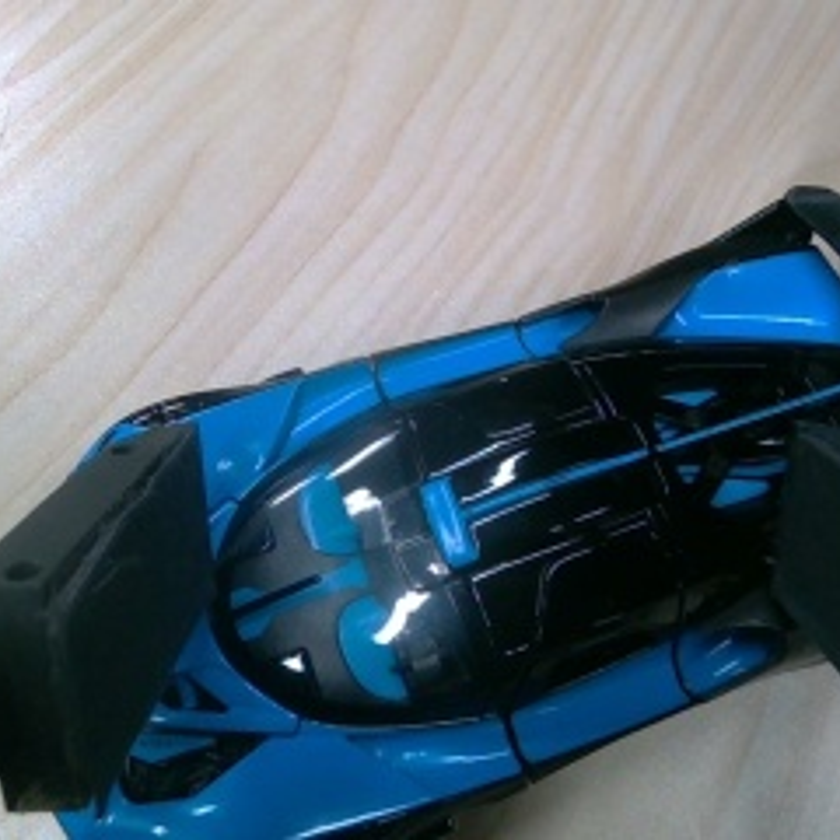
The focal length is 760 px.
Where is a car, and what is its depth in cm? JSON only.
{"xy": [491, 491], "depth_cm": 9.8}
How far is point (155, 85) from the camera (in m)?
0.168
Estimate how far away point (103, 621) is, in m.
0.066
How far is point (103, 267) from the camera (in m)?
0.148
